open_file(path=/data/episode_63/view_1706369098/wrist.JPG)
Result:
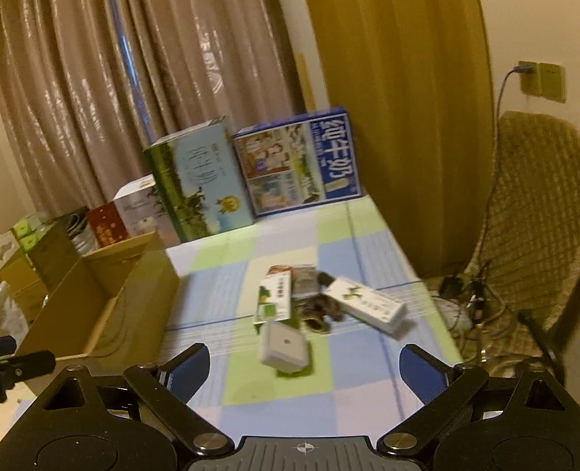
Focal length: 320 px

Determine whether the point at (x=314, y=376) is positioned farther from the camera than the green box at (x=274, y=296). nope
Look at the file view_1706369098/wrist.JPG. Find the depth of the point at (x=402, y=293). 48.4 cm
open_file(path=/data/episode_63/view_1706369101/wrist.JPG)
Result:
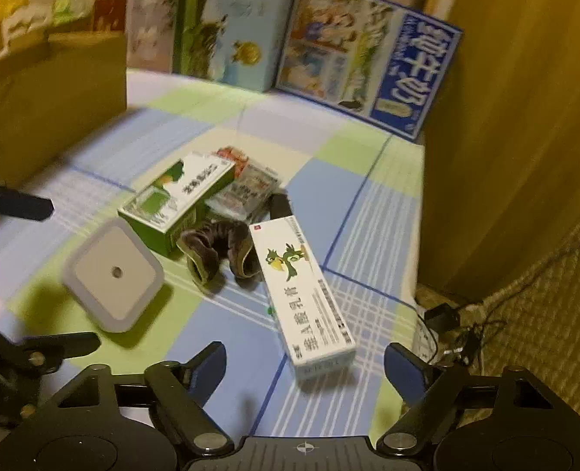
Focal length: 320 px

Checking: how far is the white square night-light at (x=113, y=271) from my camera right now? 19.4 cm
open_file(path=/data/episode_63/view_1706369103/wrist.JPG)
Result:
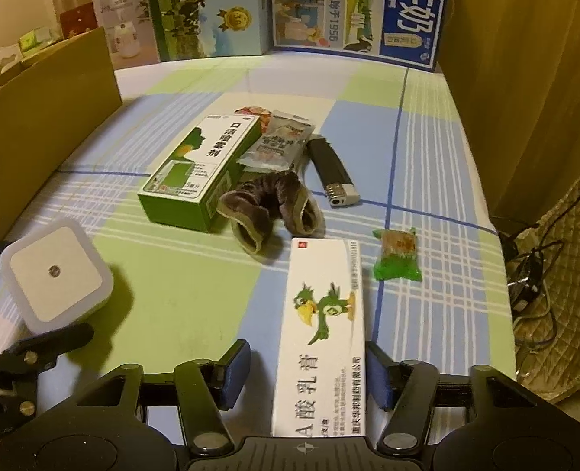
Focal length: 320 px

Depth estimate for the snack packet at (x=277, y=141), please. 26.0 cm
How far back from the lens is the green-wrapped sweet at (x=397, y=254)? 19.4 cm
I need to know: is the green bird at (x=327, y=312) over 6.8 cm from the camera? yep
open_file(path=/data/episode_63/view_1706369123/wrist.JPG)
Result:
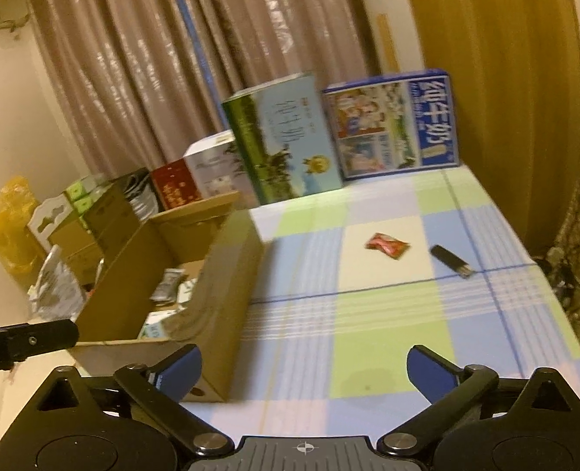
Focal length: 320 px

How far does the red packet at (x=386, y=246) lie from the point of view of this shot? 50.7 cm
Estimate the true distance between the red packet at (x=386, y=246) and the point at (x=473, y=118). 48.9 cm
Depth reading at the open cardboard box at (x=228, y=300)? 43.7 cm
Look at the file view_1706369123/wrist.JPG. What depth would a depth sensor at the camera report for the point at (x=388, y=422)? 28.2 cm
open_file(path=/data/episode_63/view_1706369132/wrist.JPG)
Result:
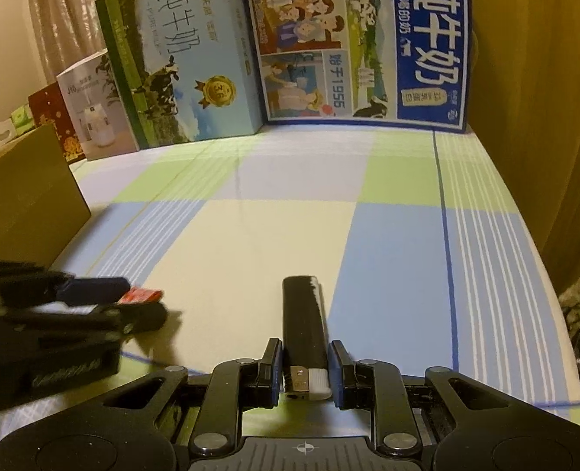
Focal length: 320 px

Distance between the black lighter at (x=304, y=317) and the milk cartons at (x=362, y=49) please 34.5 cm
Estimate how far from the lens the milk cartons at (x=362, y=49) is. 35.1 cm
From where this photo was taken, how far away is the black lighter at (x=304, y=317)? 16.3 cm
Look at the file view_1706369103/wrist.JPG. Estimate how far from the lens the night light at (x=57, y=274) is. 15.5 cm
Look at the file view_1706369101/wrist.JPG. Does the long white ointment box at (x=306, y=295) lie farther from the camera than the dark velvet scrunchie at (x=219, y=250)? nope
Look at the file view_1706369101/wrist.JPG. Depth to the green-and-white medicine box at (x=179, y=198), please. 26.8 cm
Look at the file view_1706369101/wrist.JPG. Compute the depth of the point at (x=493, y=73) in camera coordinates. 47.0 cm
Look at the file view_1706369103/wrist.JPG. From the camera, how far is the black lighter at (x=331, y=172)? 25.5 cm
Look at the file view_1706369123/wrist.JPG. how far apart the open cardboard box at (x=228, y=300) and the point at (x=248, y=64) 136.8 cm
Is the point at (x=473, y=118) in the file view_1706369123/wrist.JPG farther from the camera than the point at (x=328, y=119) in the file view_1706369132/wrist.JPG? yep
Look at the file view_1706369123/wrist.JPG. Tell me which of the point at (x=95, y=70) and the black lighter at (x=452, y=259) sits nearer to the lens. the black lighter at (x=452, y=259)
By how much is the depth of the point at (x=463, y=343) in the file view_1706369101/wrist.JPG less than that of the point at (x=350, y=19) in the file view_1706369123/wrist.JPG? 71.5 cm
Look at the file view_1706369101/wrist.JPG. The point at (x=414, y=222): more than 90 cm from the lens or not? nope
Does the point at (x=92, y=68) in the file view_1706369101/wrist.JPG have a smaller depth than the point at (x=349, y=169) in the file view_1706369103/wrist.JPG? nope
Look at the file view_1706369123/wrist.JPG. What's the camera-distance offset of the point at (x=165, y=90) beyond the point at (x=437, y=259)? 107.9 cm
